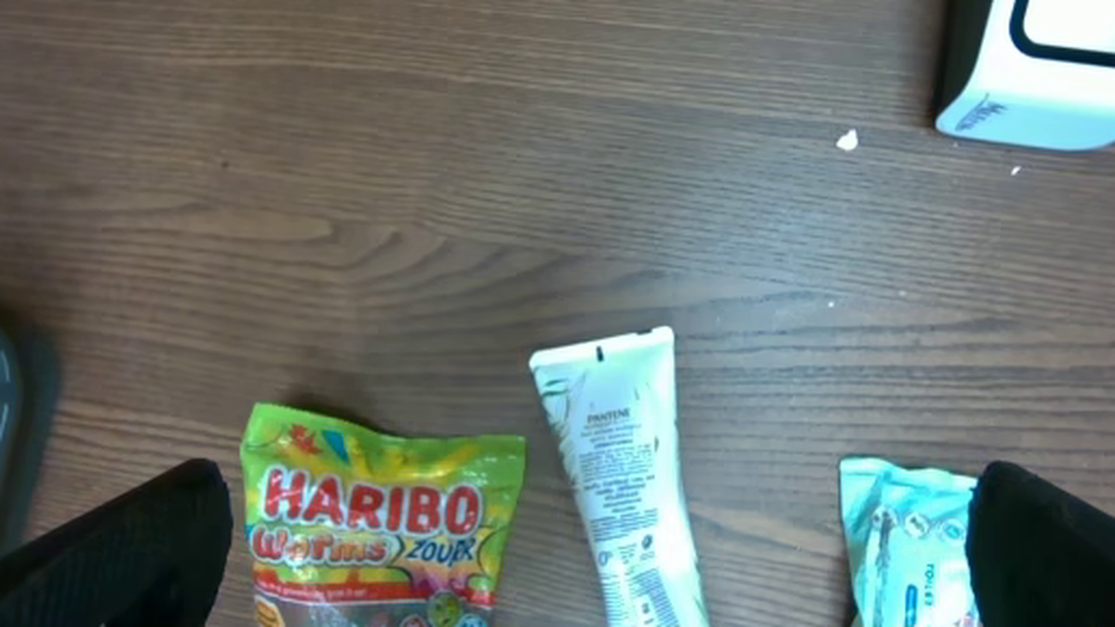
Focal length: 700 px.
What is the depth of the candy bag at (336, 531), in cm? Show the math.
Actual size: about 12.7 cm
Endpoints: (247, 520), (501, 553)
Size in the image = sqrt((501 - 247)^2 + (553 - 520)^2) = 256 px
Depth = focal length * actual size / size in the image = 700 * 12.7 / 256 = 34.7 cm
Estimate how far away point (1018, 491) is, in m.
0.082
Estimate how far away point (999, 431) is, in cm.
36.6
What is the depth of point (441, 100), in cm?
39.9
